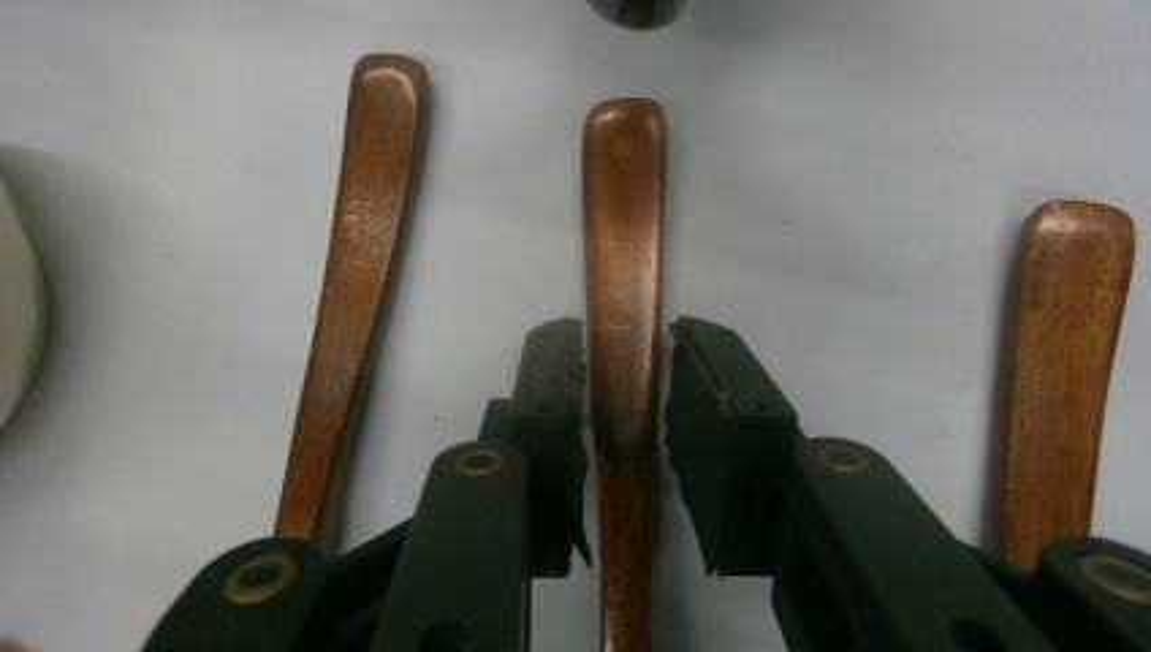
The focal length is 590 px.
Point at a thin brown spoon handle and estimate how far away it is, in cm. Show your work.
Position in the image: (389, 77)
Edge pixels: (320, 293), (385, 304)
Span in pixels = √((385 - 320)² + (304 - 293)²) = 66 px
True span ≈ 1.3 cm
Distance from the camera = focal length × true span / span in pixels = 590 × 1.3 / 66 = 11.6 cm
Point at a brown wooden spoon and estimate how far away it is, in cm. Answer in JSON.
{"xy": [1076, 243], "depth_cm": 9.8}
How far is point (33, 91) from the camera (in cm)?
13.4
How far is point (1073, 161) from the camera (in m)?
0.106
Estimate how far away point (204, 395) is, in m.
0.123
